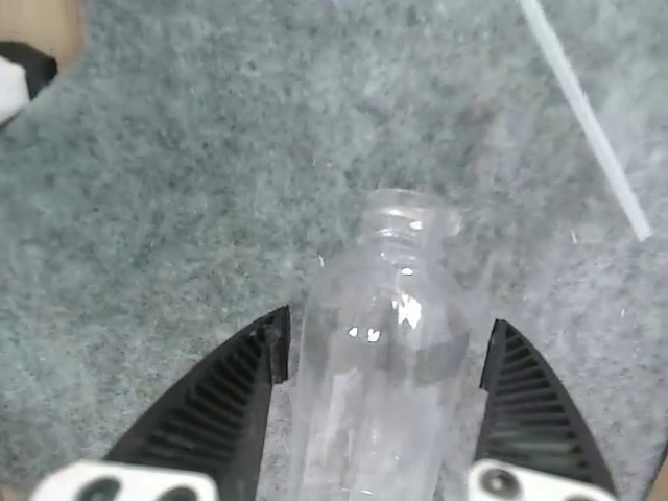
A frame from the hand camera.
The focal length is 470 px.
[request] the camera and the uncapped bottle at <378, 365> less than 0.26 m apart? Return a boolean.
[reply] true
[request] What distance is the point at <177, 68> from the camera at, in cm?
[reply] 11.8 cm
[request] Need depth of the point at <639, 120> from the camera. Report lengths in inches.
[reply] 5.1 in
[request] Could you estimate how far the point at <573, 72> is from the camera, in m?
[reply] 0.125 m
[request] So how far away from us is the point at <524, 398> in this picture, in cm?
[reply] 9.7 cm
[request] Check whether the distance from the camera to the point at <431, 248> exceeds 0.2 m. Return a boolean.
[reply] false
